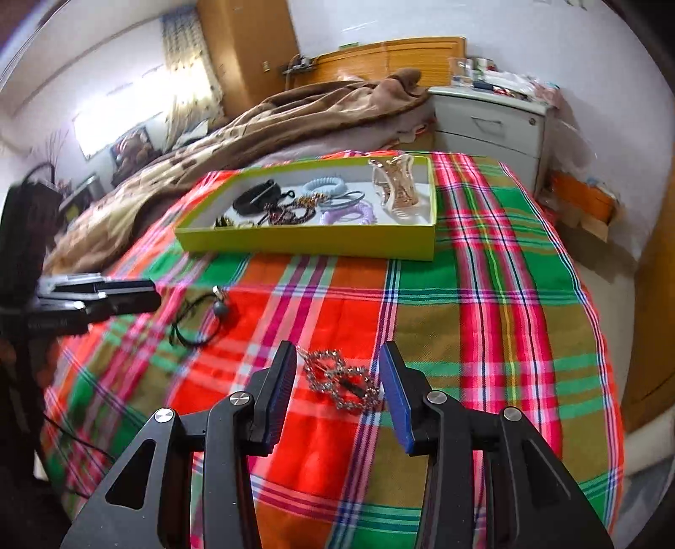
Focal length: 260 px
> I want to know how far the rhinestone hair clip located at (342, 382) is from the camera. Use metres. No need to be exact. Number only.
0.14
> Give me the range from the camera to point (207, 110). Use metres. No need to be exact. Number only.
1.92
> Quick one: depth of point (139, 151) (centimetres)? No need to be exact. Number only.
155
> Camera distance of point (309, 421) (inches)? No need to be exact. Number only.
5
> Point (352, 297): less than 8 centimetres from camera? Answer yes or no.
no
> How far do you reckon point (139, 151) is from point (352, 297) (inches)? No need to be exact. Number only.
98
